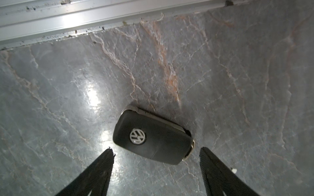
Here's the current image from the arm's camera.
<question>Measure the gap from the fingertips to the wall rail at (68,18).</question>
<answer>Roughly 12.6 centimeters.</answer>
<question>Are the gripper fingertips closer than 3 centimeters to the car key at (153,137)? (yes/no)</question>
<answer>Yes.</answer>
